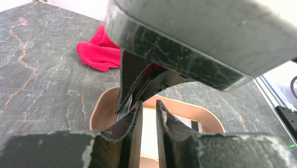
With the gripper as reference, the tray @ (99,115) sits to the left.
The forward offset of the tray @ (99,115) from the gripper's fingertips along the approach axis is 0.019 m.
